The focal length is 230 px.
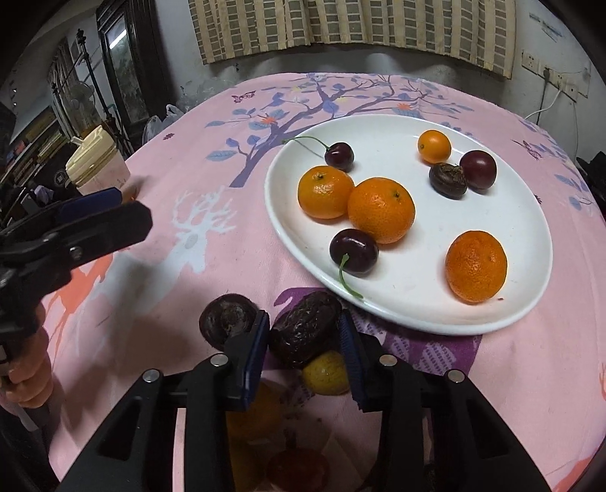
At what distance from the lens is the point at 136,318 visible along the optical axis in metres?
0.153

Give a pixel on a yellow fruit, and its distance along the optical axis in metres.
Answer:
[326,373], 0.102 metres

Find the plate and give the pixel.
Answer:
(530, 303)

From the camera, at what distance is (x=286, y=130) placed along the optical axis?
29.0 centimetres

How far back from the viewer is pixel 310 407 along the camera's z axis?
0.110 meters

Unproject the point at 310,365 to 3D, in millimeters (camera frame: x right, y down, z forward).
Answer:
(3, 53, 107)

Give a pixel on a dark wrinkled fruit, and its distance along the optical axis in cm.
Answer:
[227, 320], 12.5 cm

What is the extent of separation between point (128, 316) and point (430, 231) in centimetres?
25.7

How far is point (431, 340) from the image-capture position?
120 mm

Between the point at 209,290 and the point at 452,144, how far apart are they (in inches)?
11.50

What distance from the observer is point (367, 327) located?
13.1cm

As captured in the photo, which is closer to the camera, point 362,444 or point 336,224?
point 362,444

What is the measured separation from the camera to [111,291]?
171 mm

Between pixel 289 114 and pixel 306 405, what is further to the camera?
pixel 289 114

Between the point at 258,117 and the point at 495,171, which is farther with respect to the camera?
the point at 258,117

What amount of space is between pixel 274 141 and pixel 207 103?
0.348 meters

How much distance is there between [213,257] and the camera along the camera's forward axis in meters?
0.178

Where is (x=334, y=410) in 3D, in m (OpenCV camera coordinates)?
(0.016, 0.083, 0.108)

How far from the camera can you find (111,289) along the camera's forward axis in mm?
172

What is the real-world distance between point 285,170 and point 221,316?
12.9 cm
